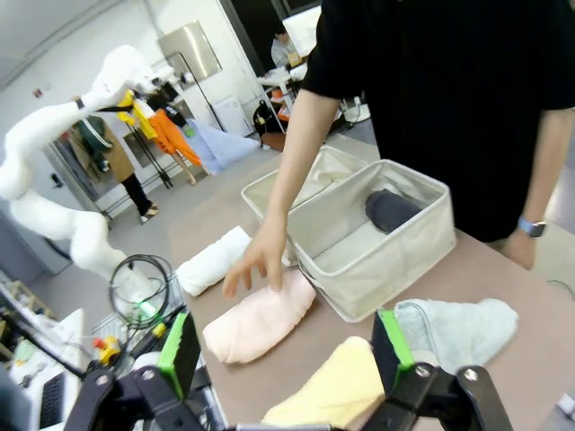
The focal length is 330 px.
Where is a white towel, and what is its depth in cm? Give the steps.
Location: (208, 267)
Endpoints: (181, 286), (249, 238)
Apparent size = √((249 − 181)² + (286 − 238)²) = 83 px
True size ≈ 21.2 cm
Depth = focal length × true size ÷ apparent size = 330 × 21.2 ÷ 83 = 84.3 cm
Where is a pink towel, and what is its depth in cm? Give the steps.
Location: (250, 328)
Endpoints: (246, 298), (278, 342)
Apparent size = √((278 − 246)² + (342 − 298)²) = 54 px
True size ≈ 10.4 cm
Depth = focal length × true size ÷ apparent size = 330 × 10.4 ÷ 54 = 63.6 cm
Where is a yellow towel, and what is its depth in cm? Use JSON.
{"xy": [344, 388], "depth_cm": 42.5}
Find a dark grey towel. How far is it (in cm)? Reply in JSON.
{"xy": [388, 208], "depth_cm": 65.7}
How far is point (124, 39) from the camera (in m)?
3.50
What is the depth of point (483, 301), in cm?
47.2
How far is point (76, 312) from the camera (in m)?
1.13
